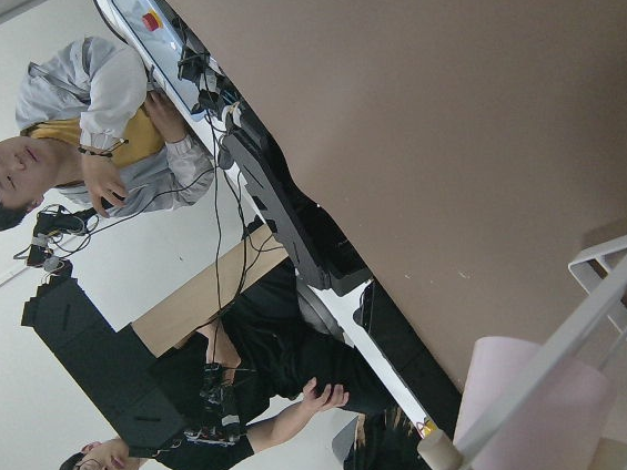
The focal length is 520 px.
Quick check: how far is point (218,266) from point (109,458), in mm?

669mm

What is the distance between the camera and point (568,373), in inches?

9.9in

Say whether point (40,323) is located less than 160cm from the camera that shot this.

Yes

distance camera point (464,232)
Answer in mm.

418mm

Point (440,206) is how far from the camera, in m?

0.424m

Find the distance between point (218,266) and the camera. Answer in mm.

1174mm

